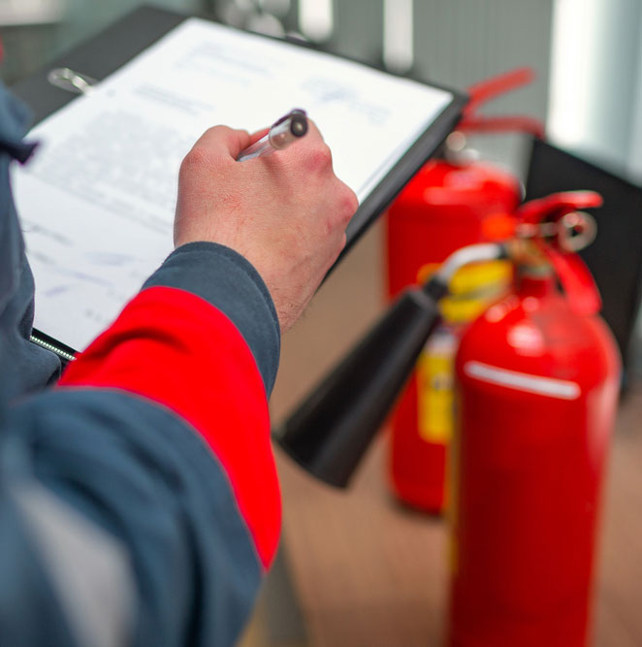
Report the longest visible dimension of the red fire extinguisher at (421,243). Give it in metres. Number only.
0.417

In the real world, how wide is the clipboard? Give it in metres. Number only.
0.247

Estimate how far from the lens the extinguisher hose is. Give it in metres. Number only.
0.873

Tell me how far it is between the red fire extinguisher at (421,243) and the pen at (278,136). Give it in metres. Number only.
0.604

